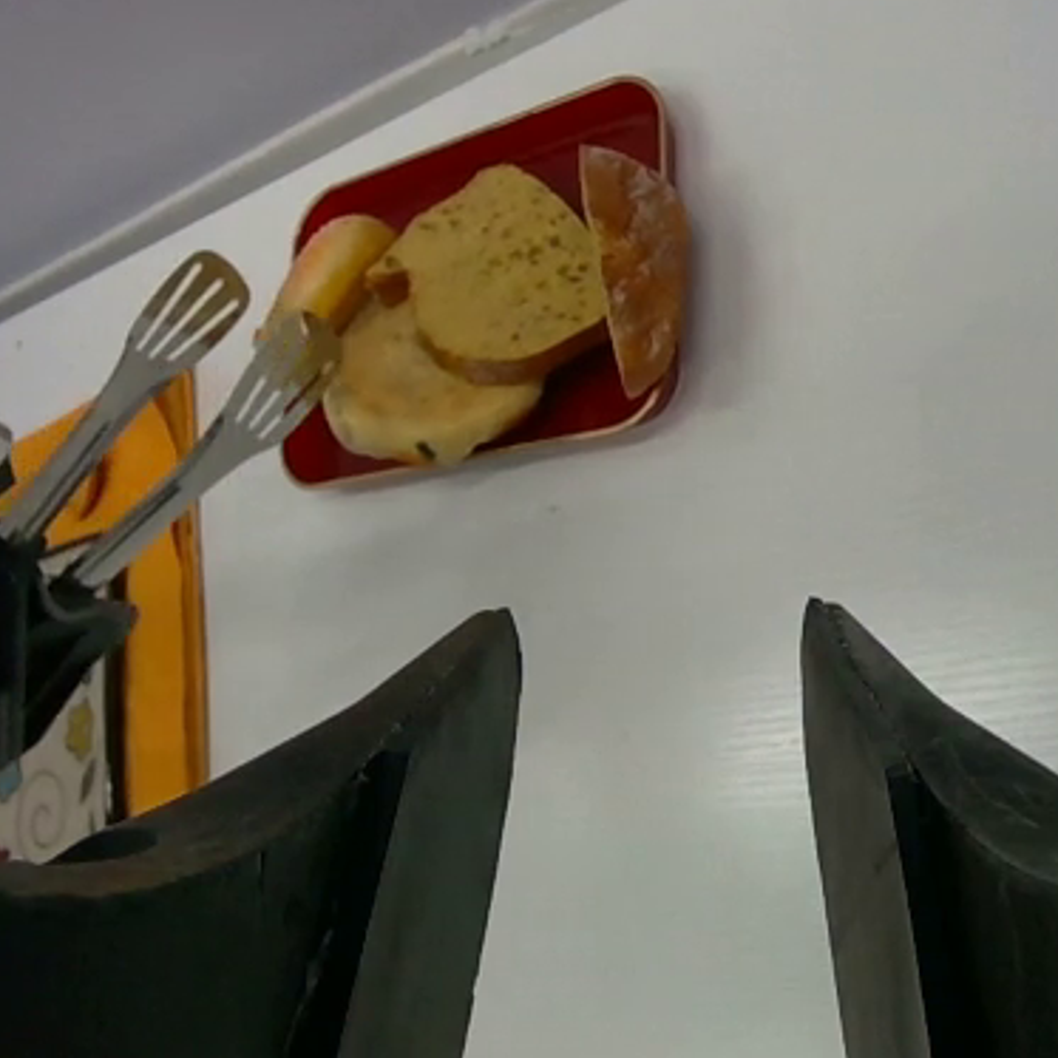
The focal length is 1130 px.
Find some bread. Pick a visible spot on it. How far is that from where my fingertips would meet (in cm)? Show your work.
Where the fingertips would meet: pixel (658, 630), depth ≈ 14.9 cm
Bread: pixel (631, 205), depth ≈ 43.4 cm
Forward = object depth − fingertip depth = 43.4 − 14.9 = 28.5 cm
Right of the fingertips ≈ -2.1 cm
Down from the fingertips ≈ -12.7 cm
Total distance = √(forward² + right² + down²) = √(28.5² + (-2.1)² + (-12.7)²) = 31.3 cm
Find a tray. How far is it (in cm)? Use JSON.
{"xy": [619, 114], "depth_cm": 50.7}
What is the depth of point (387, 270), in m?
0.493
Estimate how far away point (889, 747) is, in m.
0.094
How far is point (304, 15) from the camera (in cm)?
58.3
